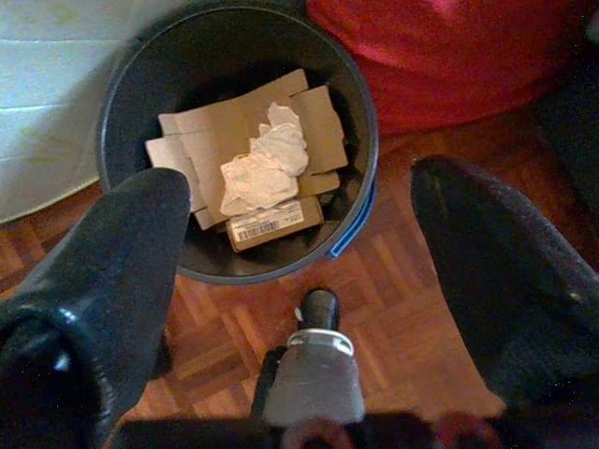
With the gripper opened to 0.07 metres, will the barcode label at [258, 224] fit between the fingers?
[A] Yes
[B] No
[A] Yes

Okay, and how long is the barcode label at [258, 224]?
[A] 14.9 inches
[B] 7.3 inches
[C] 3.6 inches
[C] 3.6 inches

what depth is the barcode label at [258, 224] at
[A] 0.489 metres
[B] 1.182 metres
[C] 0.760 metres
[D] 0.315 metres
[A] 0.489 metres

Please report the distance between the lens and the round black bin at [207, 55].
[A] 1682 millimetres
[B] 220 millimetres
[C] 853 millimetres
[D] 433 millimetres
[D] 433 millimetres

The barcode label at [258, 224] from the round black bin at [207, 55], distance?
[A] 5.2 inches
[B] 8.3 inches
[B] 8.3 inches

